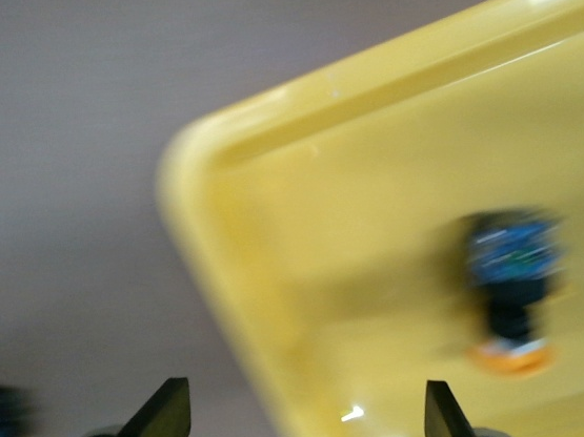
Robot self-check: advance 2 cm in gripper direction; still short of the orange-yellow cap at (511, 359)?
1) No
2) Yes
2)
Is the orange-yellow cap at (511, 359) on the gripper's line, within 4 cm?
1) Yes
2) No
2)
